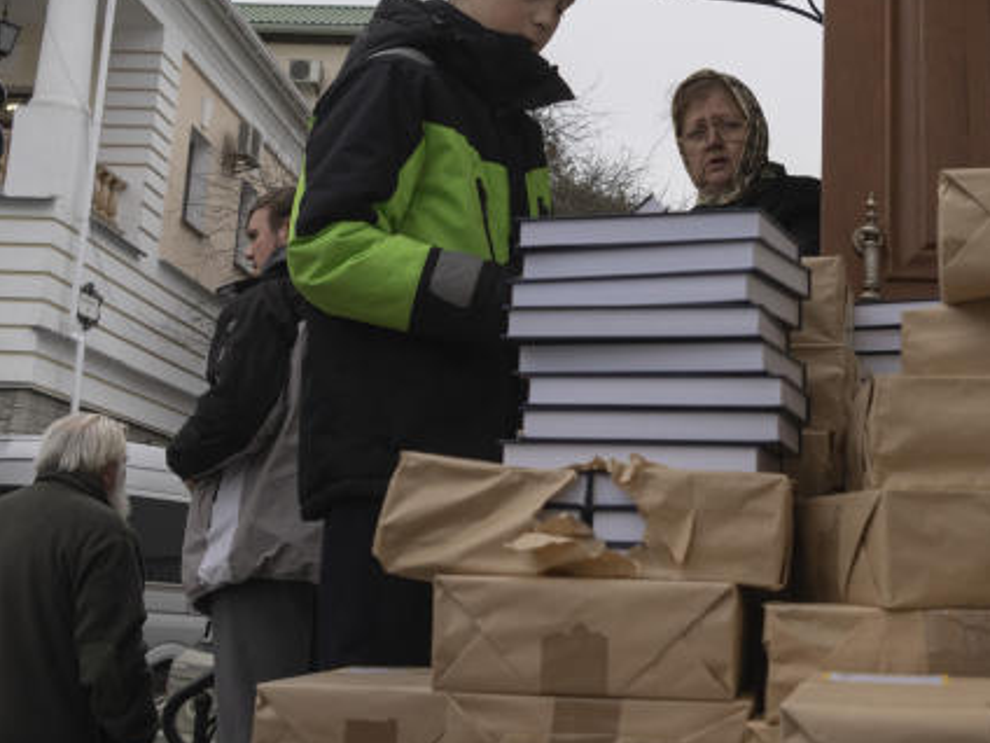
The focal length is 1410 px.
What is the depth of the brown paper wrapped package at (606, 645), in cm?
174.3
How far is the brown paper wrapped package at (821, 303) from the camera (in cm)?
231.6
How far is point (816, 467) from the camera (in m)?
2.22
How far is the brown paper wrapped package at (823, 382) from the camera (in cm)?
228.7
